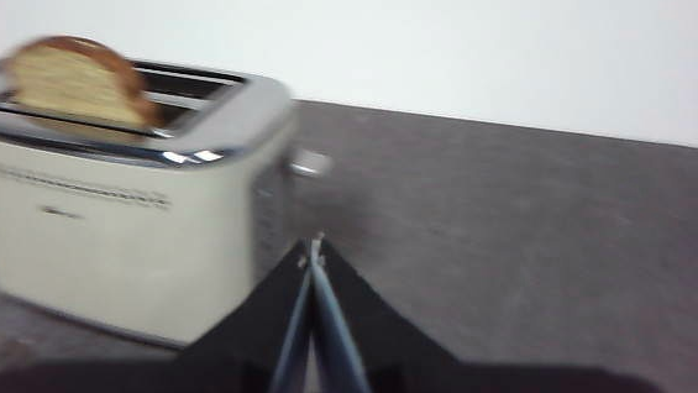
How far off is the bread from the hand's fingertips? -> That's about 12.4 inches.
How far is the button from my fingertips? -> 12.1 inches, roughly.
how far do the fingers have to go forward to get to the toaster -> 9.1 inches forward.
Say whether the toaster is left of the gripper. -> Yes.
